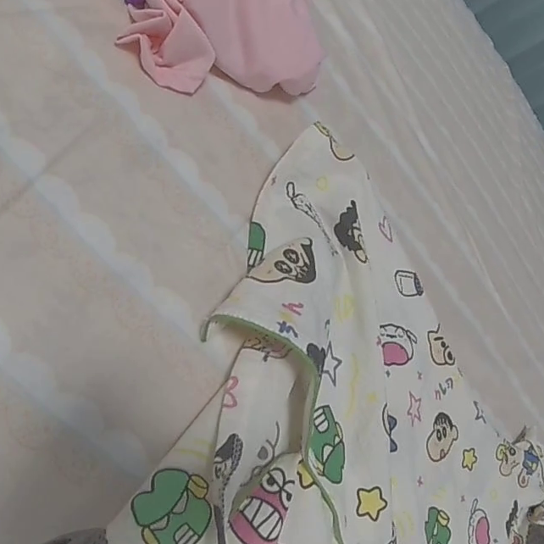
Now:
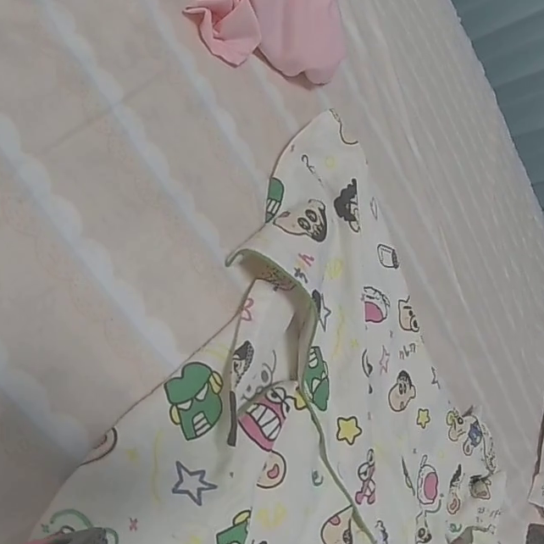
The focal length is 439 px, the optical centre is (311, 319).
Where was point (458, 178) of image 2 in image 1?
[481, 168]
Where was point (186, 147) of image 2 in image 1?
[135, 209]
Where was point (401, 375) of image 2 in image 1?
[438, 419]
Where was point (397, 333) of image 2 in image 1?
[429, 371]
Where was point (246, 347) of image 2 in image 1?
[231, 443]
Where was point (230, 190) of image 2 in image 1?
[199, 249]
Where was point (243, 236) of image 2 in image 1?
[216, 301]
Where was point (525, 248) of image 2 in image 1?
out of view
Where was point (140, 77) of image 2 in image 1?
[66, 135]
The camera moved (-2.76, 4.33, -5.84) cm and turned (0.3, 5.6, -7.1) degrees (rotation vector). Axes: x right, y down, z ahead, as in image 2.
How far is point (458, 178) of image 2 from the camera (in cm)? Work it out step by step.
In image 1: (481, 168)
Lens distortion: too large to triangulate
Estimated depth ≈ 69.2 cm
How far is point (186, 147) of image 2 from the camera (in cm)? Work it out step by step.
In image 1: (135, 209)
Lens distortion: too large to triangulate
Estimated depth ≈ 27.9 cm
